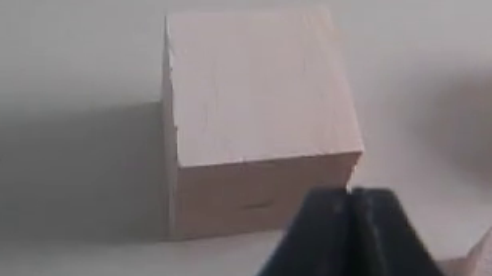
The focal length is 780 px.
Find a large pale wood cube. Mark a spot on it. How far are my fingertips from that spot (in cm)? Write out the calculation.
Where the fingertips would meet: at (359, 247), depth ≈ 12.0 cm
Large pale wood cube: at (261, 125), depth ≈ 33.8 cm
Ahead = object depth − fingertip depth = 33.8 − 12.0 = 21.8 cm
Right of the fingertips ≈ -4.0 cm
Down from the fingertips ≈ 0.6 cm
Total distance = √(ahead² + right² + down²) = √(21.8² + (-4.0)² + 0.6²) = 22.2 cm
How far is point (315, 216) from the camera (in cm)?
10.4
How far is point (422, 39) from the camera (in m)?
0.49
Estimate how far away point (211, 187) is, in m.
0.34
